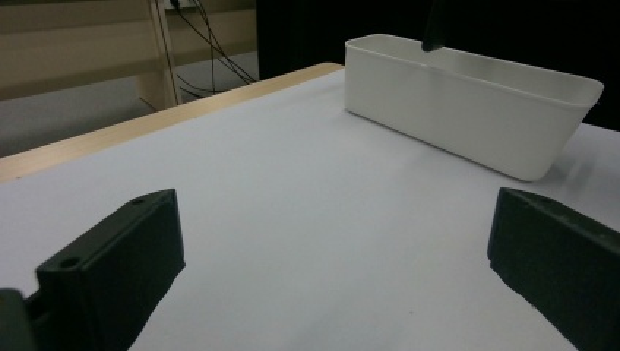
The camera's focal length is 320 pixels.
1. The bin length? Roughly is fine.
~26cm
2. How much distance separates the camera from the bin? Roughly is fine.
~34cm
